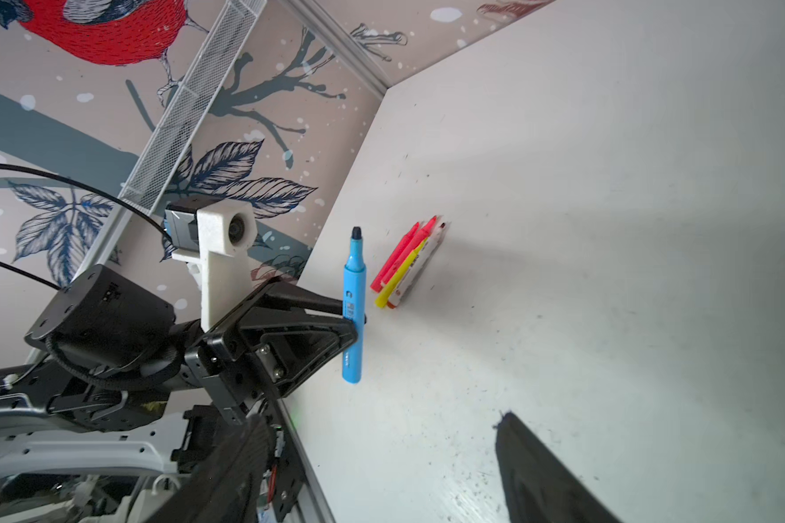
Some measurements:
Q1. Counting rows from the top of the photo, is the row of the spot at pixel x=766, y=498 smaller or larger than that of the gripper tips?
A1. larger

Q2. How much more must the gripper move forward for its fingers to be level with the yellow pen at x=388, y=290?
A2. about 302 mm

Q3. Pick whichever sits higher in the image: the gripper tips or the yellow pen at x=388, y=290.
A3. the yellow pen at x=388, y=290

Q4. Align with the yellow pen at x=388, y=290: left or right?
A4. right

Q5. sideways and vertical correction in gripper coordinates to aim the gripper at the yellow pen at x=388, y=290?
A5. right: 13 mm, down: 145 mm

